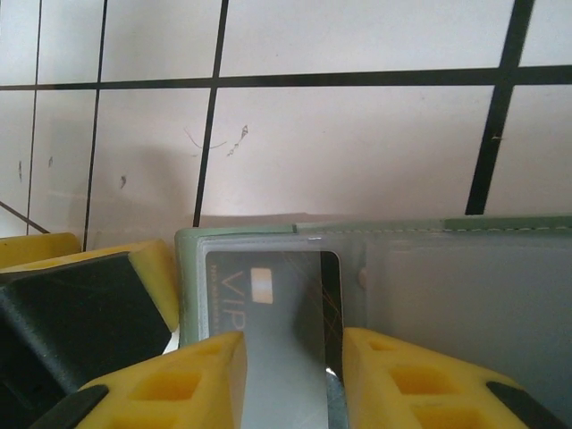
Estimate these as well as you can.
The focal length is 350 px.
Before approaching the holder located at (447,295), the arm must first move 4 cm to the right and 2 cm up.
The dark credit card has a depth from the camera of 11 cm.
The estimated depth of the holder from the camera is 9 cm.
